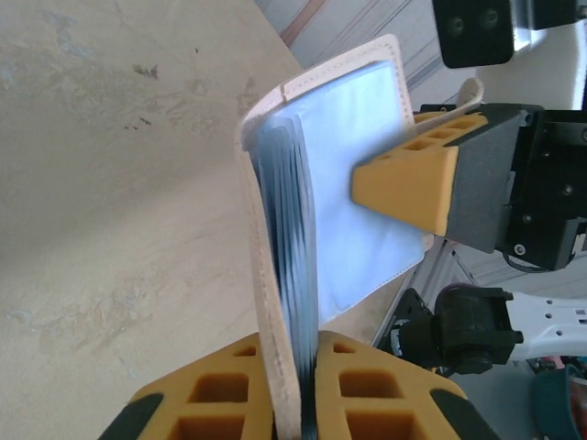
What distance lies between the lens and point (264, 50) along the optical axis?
23.54 inches

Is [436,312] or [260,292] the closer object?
[260,292]

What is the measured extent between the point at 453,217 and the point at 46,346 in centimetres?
27.9

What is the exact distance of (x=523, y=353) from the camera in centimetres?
37.3

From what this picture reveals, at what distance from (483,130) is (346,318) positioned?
0.36 meters

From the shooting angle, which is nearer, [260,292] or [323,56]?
[260,292]

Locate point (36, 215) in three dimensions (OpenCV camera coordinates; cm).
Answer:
(-20.2, -0.1, 28.2)

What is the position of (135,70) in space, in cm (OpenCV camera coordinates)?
(-17.7, -16.9, 40.7)

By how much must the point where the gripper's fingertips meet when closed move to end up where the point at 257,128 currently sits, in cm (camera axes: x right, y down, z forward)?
(-1.0, -5.9, 0.5)

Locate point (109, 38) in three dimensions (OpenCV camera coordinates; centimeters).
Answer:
(-20.6, -20.5, 40.4)

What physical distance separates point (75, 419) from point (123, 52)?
0.37 metres

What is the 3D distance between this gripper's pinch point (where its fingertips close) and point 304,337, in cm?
2.3

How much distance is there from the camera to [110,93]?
37.3 cm

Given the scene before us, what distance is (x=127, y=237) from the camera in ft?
1.06

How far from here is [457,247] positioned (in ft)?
2.38

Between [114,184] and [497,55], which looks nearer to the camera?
[497,55]

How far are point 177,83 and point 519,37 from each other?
1.253 ft

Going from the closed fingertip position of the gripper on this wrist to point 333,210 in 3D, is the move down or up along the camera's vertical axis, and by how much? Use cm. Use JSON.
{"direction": "up", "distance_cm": 3.7}

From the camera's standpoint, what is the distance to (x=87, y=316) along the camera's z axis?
0.28m

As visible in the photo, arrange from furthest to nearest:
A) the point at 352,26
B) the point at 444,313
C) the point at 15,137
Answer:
the point at 352,26 → the point at 444,313 → the point at 15,137

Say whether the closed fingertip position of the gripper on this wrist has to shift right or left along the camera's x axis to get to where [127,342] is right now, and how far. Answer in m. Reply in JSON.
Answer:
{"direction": "left", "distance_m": 0.132}

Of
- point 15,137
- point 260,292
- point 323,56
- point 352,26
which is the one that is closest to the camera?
point 260,292

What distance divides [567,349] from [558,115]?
1.050 ft

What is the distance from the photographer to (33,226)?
0.913 feet

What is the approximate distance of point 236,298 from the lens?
14.37 inches

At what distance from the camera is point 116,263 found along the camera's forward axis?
0.31 meters
